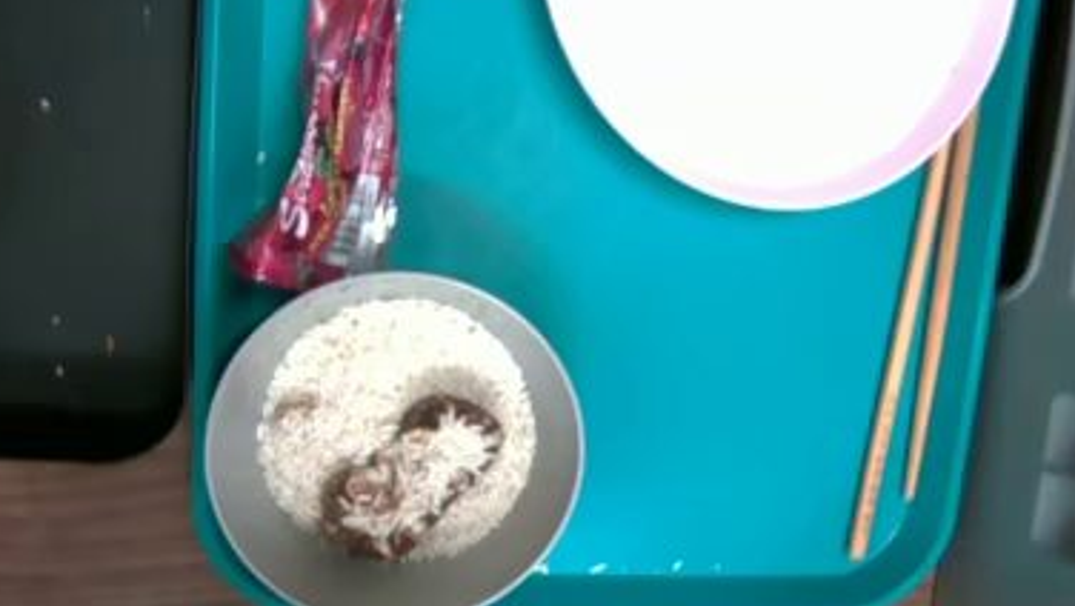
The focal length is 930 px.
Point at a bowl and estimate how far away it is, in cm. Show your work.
Position in the image: (364, 593)
Edges: (204, 450), (581, 450)
Apparent size = 581 - 204 = 377 px
True size ≈ 12.1 cm
Depth = focal length * true size / apparent size = 930 * 12.1 / 377 = 29.8 cm
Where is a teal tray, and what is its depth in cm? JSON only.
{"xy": [707, 304], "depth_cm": 36.9}
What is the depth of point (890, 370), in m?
0.391
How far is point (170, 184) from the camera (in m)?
0.311
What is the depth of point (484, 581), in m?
0.323
